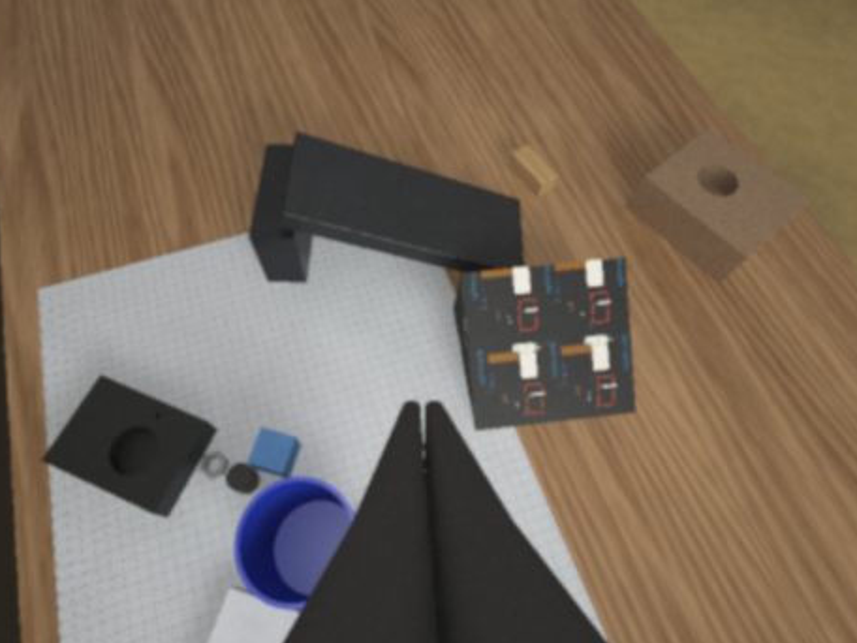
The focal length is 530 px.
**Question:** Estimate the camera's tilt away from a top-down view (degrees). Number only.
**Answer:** 26

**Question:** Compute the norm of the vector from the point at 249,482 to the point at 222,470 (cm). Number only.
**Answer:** 3.3

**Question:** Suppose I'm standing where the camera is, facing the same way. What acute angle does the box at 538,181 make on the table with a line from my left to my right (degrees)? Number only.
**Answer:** 55

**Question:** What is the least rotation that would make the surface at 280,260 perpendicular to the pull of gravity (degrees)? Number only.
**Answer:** 90

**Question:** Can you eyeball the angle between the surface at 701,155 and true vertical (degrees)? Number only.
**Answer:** 89

